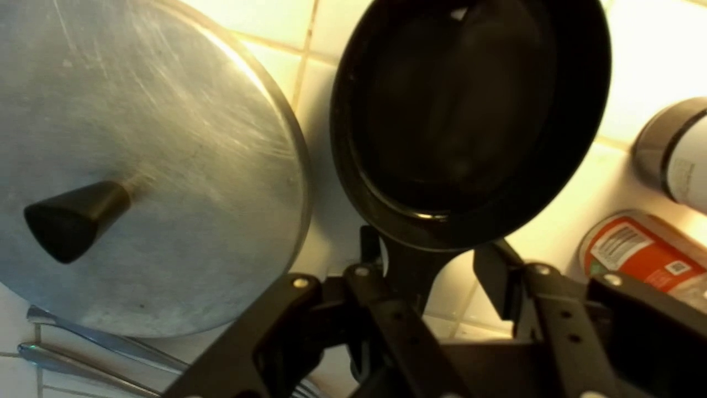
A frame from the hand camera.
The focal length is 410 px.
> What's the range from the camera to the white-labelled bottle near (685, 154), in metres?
0.157 metres
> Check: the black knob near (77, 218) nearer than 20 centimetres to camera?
yes
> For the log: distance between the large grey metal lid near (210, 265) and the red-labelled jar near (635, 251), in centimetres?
18.2 centimetres
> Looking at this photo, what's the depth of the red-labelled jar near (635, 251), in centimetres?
17.1 centimetres
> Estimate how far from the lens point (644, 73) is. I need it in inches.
6.7 inches
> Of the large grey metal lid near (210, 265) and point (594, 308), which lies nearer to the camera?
point (594, 308)
